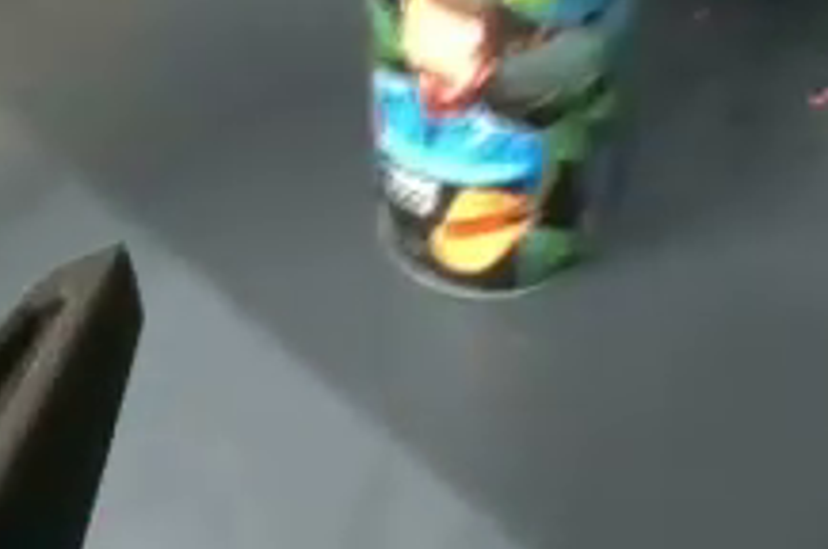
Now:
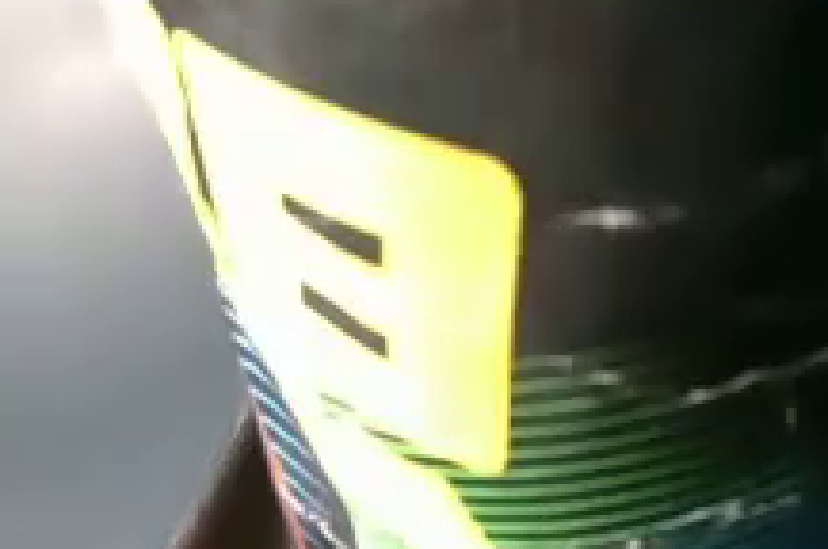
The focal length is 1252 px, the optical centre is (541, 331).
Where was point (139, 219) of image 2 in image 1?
[131, 55]
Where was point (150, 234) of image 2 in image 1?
[142, 62]
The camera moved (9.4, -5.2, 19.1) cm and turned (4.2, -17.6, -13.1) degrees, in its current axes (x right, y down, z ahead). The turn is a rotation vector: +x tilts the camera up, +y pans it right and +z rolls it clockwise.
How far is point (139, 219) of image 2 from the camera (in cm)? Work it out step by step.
Same point in image 1: (131, 55)
Lens distortion: small
Without the rotation = (131, 55) rotated by (-4.2, 17.6, 13.1) degrees = (587, 121)
Parallax in x = 587 - 139 = 448 px
Pixels from centre = 587 - 541 = 46 px
Depth = (focal length * move right - pixels from centre * move ahead) / parallax = (1252 * 9.4 - 46 * 19.1) / 448 = (11768.8 - 878.6) / 448 = 10890.2 / 448 = 24.3 cm
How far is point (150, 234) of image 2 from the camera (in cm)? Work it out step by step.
Same point in image 1: (142, 62)
Lens distortion: small
Without the rotation = (142, 62) rotated by (-4.2, 17.6, 13.1) degrees = (595, 129)
Parallax in x = 595 - 150 = 445 px
Pixels from centre = 595 - 541 = 54 px
Depth = (focal length * move right - pixels from centre * move ahead) / parallax = (1252 * 9.4 - 54 * 19.1) / 445 = (11768.8 - 1031.4) / 445 = 10737.4 / 445 = 24.1 cm
